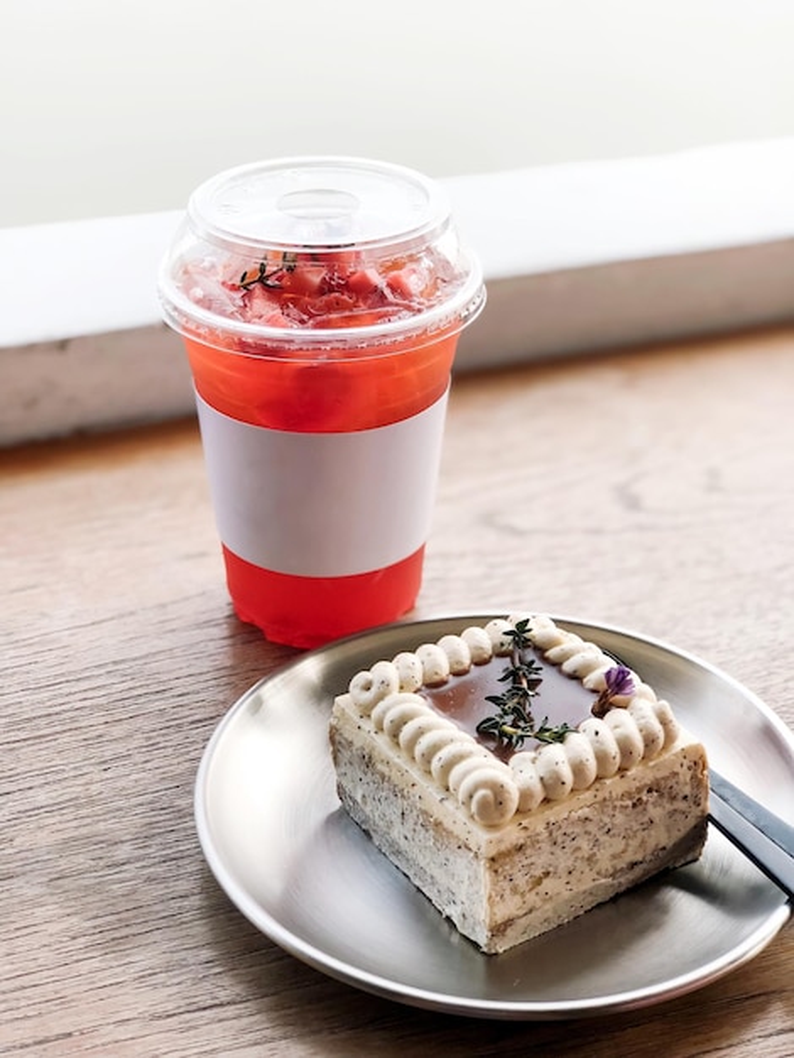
**Question:** Tell me which of the white label on cup at [323, 492] and the cake slice sits nearer to the lens.
a: the cake slice b: the white label on cup
**Answer:** a

**Question:** Tell me which of the spot at [124, 335] and the plastic cup at [321, 381] sits nearer to the lens.
a: the plastic cup at [321, 381] b: the spot at [124, 335]
**Answer:** a

**Question:** Would you say the clear dome lid sits under 100 centimeters away from the camera?
a: Yes b: No
**Answer:** a

**Question:** Verify: the spot at [426, 377] has smaller depth from the camera than the spot at [480, 889].
a: No b: Yes
**Answer:** a

**Question:** What depth would a depth sensor at the camera report for the spot at [276, 769]?
a: 36 centimeters b: 61 centimeters
**Answer:** b

**Question:** Say the depth of the thyme sprig garnish at [519, 698].
a: 122 centimeters b: 57 centimeters c: 84 centimeters
**Answer:** b

